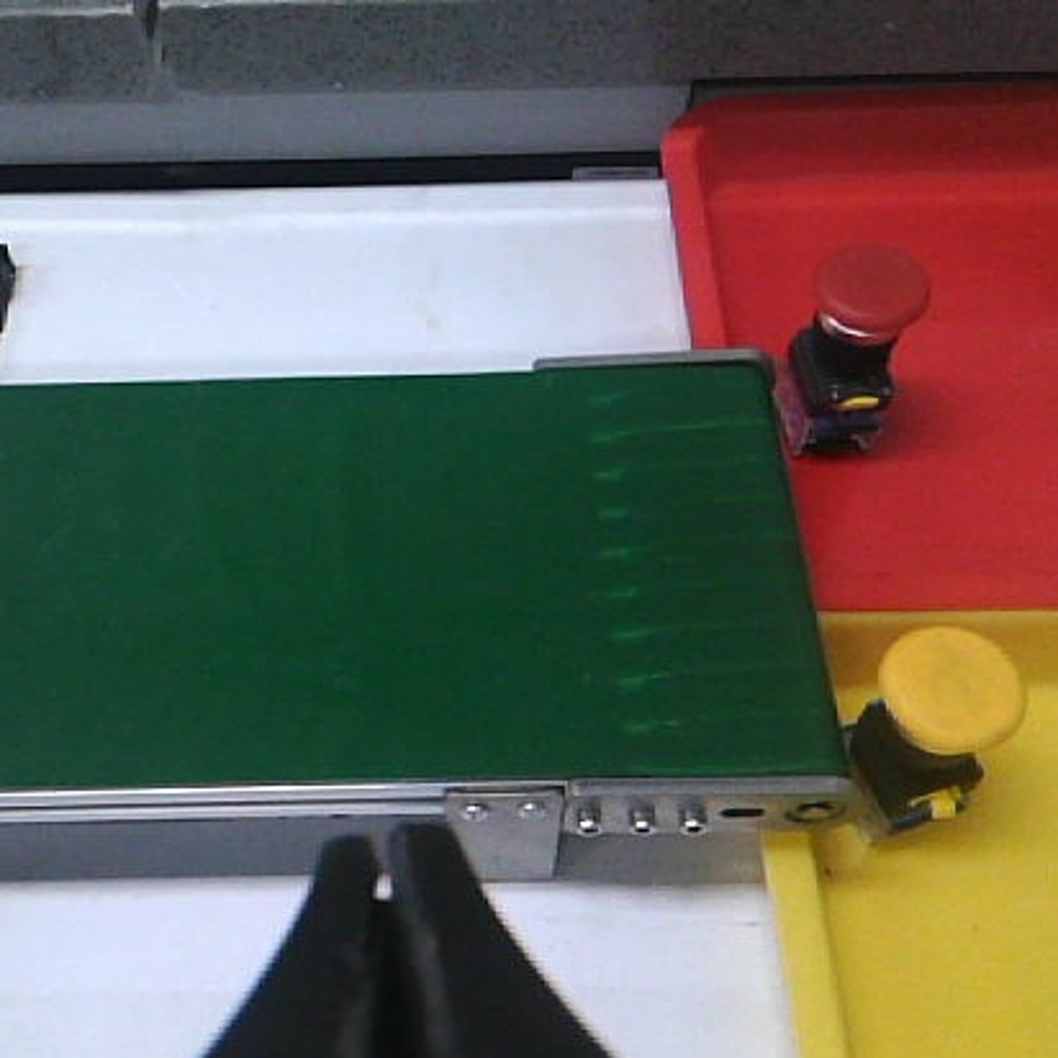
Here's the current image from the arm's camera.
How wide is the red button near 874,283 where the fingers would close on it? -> About 4 centimetres, judging by the image.
